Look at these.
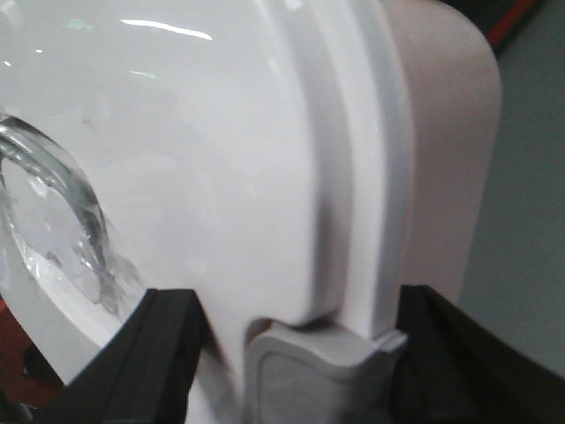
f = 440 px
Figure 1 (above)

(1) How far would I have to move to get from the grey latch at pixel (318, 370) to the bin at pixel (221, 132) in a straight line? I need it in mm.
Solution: 49 millimeters
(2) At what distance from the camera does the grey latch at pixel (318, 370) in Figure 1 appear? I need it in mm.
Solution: 83 millimeters
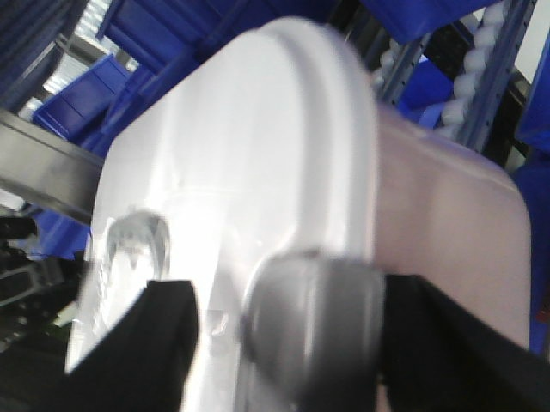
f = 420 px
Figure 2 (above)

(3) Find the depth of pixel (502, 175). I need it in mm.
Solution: 171 millimeters
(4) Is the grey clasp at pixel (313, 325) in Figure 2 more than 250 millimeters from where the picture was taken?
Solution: no
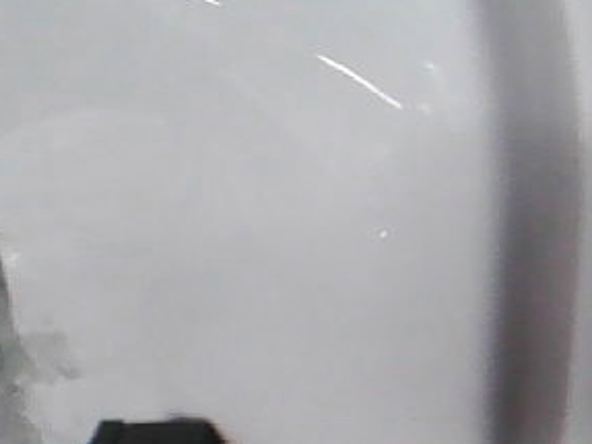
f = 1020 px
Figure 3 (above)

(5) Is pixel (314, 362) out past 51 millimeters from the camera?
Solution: yes
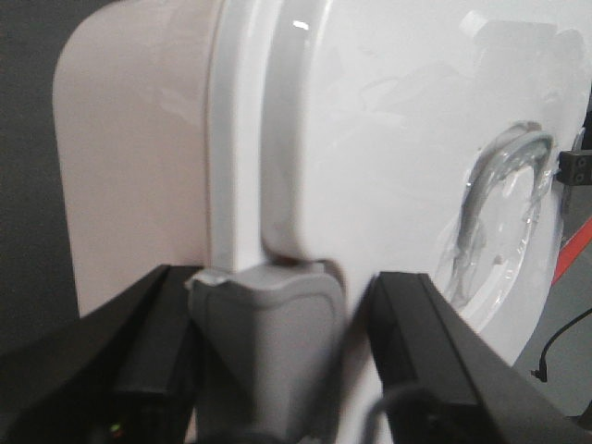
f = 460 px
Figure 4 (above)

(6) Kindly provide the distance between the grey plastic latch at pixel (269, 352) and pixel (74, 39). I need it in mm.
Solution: 93 millimeters
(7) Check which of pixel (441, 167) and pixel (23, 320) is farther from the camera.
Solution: pixel (23, 320)
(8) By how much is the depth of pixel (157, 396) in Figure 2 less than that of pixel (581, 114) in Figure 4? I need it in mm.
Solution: 169 millimeters
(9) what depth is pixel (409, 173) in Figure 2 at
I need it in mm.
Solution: 131 millimeters
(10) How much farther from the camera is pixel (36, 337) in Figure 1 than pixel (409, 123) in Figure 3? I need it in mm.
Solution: 192 millimeters
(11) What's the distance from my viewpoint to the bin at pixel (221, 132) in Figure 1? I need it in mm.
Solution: 88 millimeters
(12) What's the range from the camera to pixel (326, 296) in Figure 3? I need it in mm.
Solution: 97 millimeters
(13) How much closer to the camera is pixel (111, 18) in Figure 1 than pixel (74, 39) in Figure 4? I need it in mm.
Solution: 22 millimeters
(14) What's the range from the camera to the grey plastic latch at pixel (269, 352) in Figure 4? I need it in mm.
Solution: 85 millimeters
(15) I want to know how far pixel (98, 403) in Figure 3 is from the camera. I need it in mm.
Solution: 123 millimeters
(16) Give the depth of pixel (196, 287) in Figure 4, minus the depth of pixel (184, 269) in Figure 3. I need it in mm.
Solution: -20 millimeters
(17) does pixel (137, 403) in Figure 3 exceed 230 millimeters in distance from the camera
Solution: no
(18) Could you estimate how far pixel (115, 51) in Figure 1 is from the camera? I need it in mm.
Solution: 99 millimeters
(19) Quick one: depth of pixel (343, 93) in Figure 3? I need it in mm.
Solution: 89 millimeters
